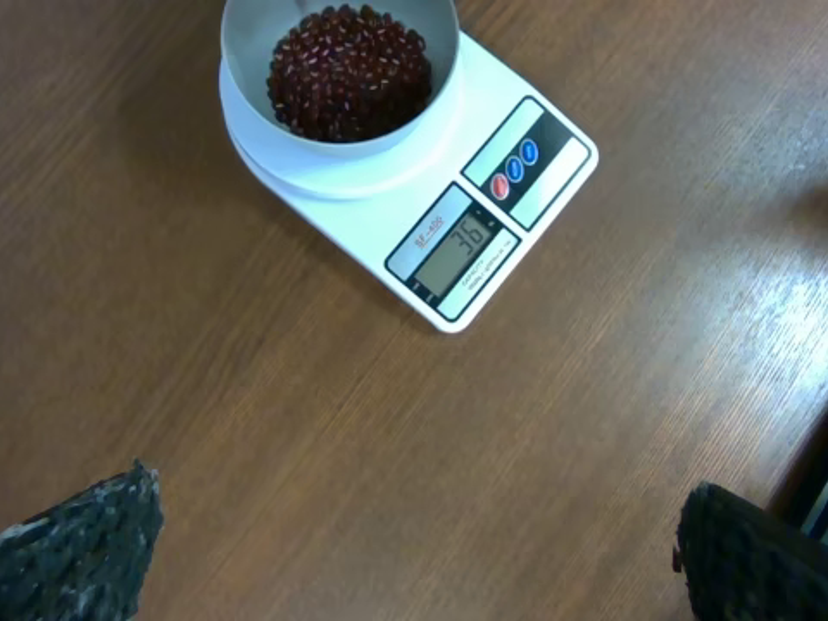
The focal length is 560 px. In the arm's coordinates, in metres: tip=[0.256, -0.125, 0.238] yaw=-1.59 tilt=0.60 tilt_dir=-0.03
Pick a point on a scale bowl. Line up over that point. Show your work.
Scale bowl: at (245, 28)
Going straight down, the gripper lands at: (424, 426)
Gap right in the image ≈ -0.097 m
Gap up in the image ≈ 0.210 m
Image right, in the arm's axes = (cos(yaw), sin(yaw)) = (cos(-1.59), sin(-1.59)) = (-0.019, -1.000)
Image up, in the arm's axes = (-sin(yaw), cos(yaw)) = (1.000, -0.019)
Move = gap right × image right + gap up × image up = -0.097 × (-0.019, -1.000) + 0.210 × (1.000, -0.019) = (0.212, 0.093) m
New position = tip + move = (0.256, -0.125) + (0.212, 0.093) = (0.468, -0.032) m
Length of the move = √(0.212² + 0.093²) = 0.232 m
Already lined up (within 0.02 m)? 0.232 ≥ 0.02, so no
